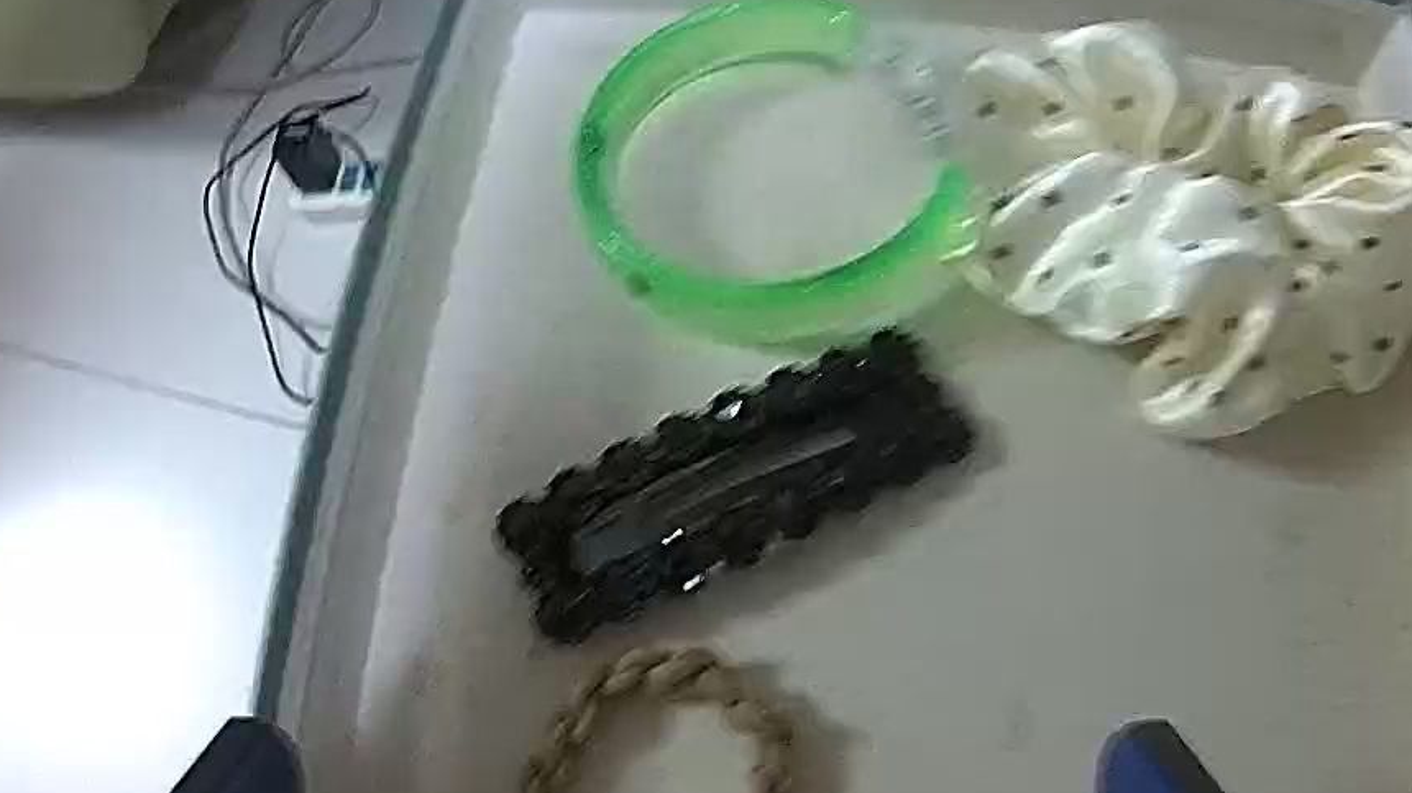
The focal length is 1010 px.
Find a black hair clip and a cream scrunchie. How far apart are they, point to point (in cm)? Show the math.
Black hair clip: at (626, 532), depth ~ 16.5 cm
Cream scrunchie: at (1256, 242), depth ~ 14.5 cm
Gap in the image plane ~ 11.3 cm
Depth gap = 16.5 - 14.5 = 2.0 cm
Total distance = sqrt(gap in the image plane**2 + depth gap**2) = sqrt(11.3**2 + 2.0**2) = 11.5 cm
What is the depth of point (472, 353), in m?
0.19
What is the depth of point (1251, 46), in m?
0.20
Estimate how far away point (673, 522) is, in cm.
16.5
